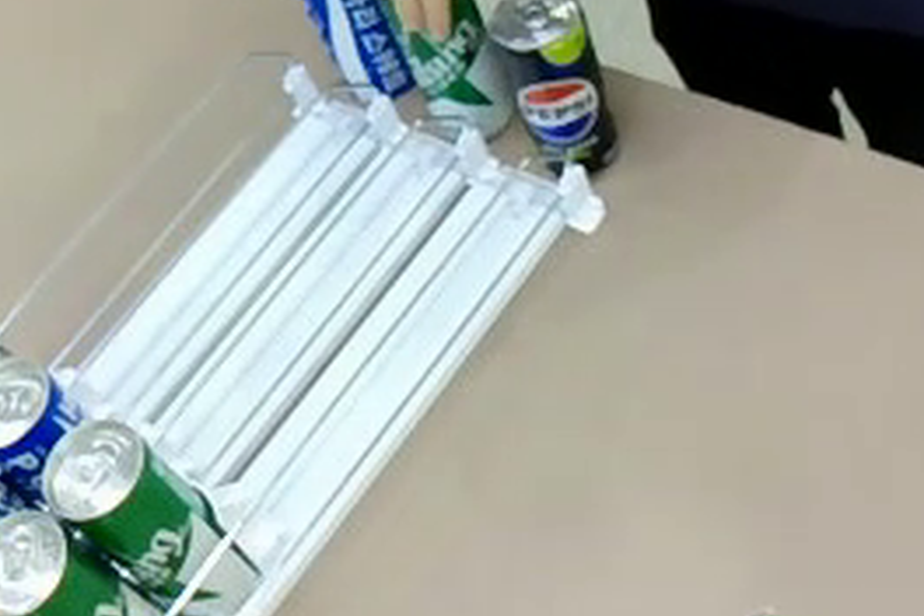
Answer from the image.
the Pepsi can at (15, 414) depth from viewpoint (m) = 0.591
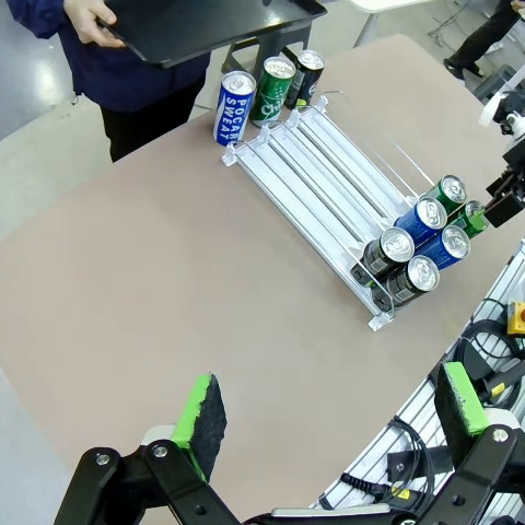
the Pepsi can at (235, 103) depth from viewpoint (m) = 0.563
